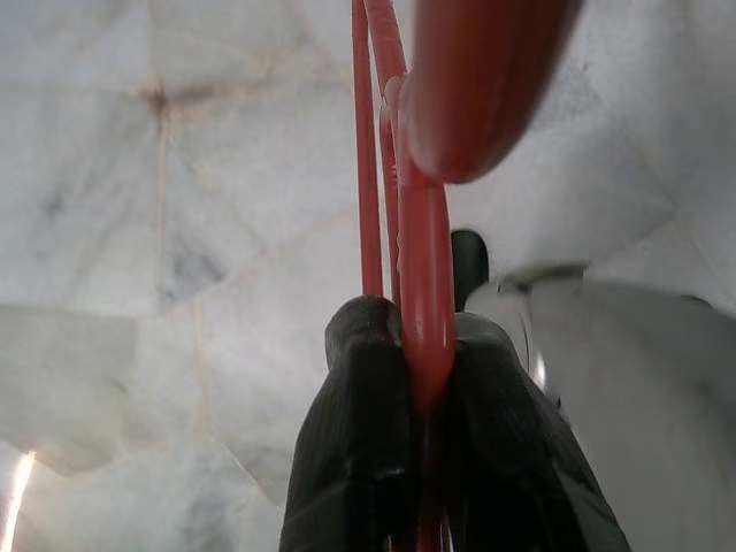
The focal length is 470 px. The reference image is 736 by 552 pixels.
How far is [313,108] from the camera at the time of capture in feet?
2.05

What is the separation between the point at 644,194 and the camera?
0.61 metres

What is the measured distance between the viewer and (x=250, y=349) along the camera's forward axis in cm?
66.6

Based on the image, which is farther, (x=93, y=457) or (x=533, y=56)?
(x=93, y=457)

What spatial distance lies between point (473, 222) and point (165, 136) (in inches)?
17.24

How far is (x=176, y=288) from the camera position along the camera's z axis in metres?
0.67

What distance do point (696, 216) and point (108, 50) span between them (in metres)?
0.81

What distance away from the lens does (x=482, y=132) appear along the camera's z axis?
0.225 feet

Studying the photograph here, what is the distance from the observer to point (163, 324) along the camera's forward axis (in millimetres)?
675

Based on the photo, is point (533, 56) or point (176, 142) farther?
point (176, 142)

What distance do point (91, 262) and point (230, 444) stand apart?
0.33 metres

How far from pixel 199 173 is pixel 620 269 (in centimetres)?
58.3

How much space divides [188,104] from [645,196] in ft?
2.04

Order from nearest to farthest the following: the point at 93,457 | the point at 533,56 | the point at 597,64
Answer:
the point at 533,56
the point at 597,64
the point at 93,457

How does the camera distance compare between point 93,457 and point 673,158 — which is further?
point 93,457

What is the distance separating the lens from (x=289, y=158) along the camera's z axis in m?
0.63

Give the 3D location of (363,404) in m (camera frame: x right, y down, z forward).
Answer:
(-0.002, 0.017, 0.063)

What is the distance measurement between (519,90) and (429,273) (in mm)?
29

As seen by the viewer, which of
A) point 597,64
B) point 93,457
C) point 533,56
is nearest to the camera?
point 533,56

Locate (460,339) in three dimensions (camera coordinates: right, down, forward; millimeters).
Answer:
(14, 11, 77)

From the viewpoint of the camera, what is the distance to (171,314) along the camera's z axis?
0.67 m

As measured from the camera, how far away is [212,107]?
0.63 meters

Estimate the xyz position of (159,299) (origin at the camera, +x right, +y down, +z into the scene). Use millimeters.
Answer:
(-312, 36, 671)
